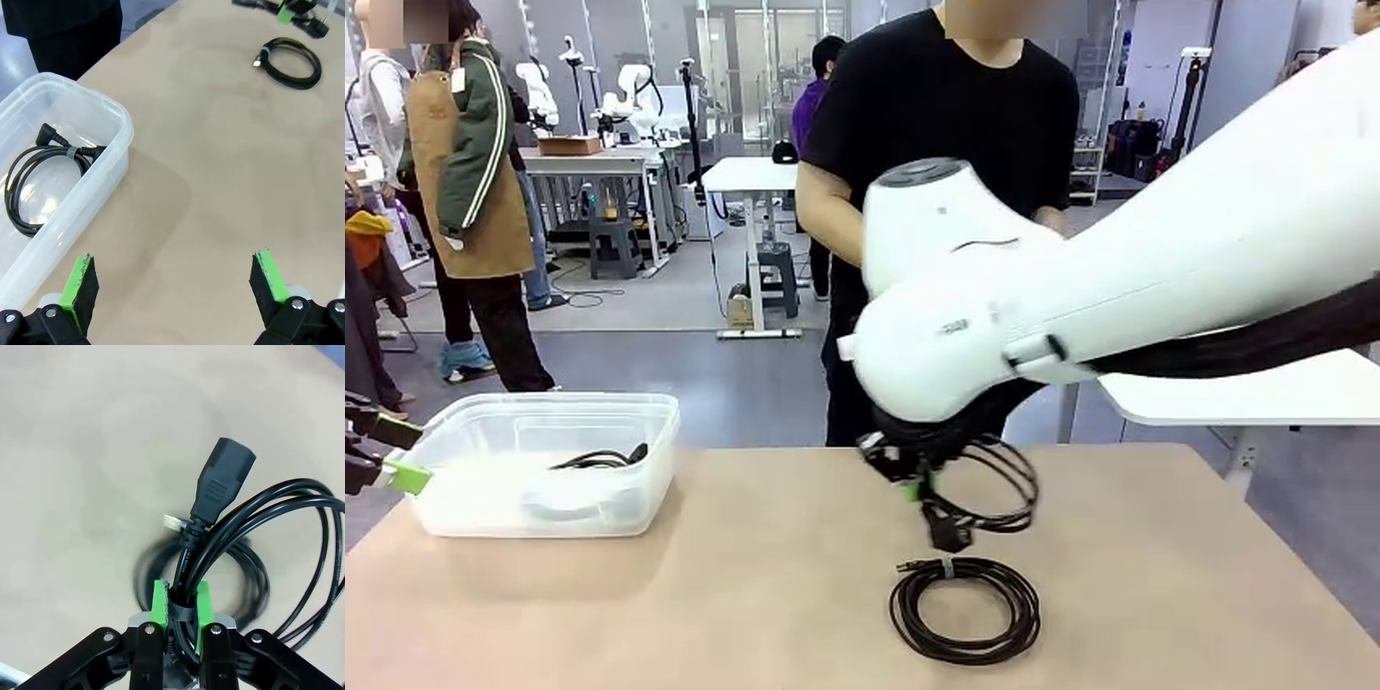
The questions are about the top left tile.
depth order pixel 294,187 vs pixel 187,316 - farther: pixel 294,187
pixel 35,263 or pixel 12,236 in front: pixel 35,263
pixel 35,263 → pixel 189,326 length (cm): 20.7
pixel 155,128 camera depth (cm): 47.2
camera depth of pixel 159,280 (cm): 35.3
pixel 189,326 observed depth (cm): 32.4
